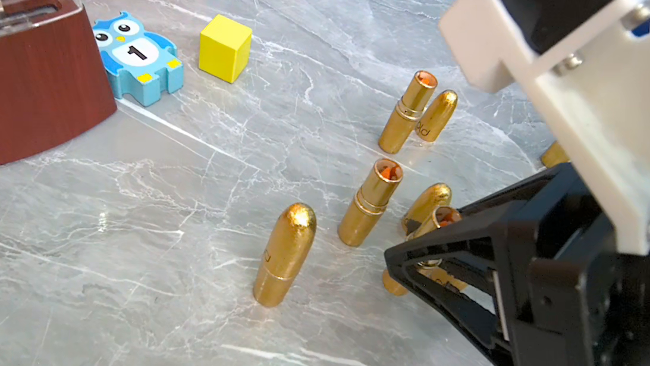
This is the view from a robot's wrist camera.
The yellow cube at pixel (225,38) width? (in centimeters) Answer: approx. 3.7 cm
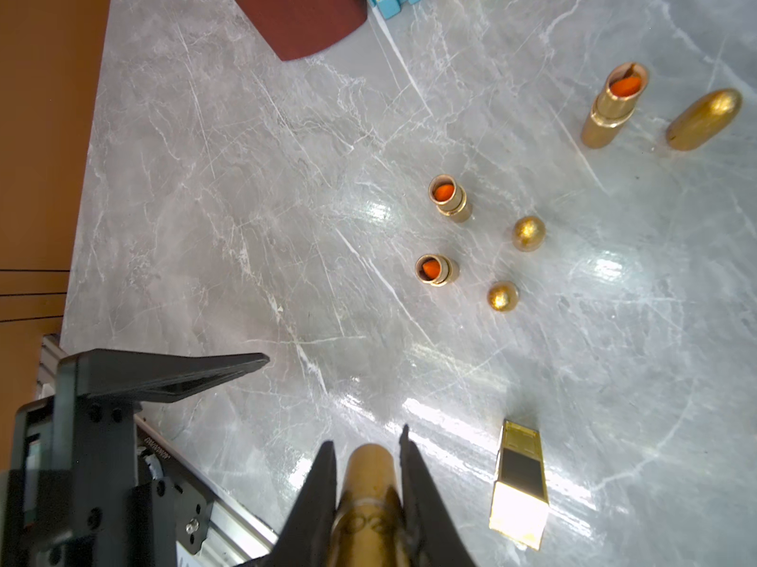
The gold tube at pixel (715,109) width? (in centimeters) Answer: approx. 1.8 cm
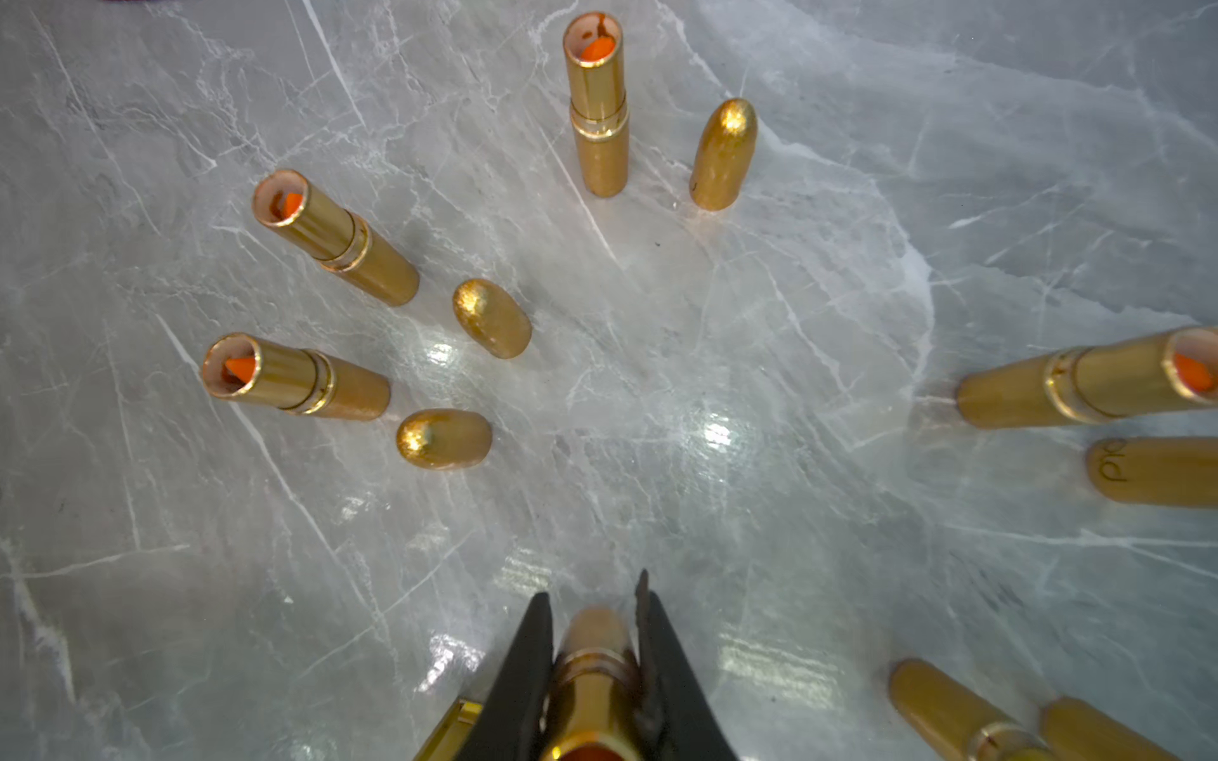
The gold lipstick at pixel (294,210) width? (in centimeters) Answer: approx. 1.8 cm
